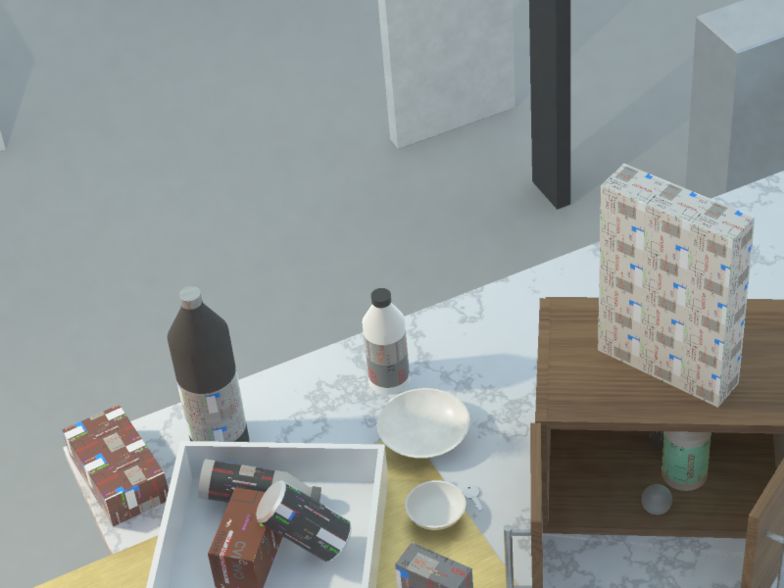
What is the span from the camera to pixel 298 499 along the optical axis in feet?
7.722

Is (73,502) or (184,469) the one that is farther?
(73,502)

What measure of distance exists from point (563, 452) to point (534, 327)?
0.919ft

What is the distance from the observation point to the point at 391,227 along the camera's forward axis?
432.6cm

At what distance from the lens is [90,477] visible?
248.9cm

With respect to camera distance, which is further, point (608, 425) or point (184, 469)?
point (184, 469)

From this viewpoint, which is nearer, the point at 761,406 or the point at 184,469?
the point at 761,406

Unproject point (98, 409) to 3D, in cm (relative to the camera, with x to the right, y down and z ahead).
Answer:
(-67.3, 26.4, 393.5)

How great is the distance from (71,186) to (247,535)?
7.730 ft

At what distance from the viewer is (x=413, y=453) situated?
2543 mm

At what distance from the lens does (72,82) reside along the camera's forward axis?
4.880 m

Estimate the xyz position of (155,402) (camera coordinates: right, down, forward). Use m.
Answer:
(-0.543, 0.249, 3.939)

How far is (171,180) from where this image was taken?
4.525m

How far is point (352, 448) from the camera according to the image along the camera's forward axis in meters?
2.467

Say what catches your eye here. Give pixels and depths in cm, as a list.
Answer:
- bowl (435,505): 247.1 cm

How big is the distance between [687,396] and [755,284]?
543 mm

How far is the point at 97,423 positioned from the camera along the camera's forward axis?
2560 millimetres

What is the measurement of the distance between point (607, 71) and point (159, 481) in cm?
260.1
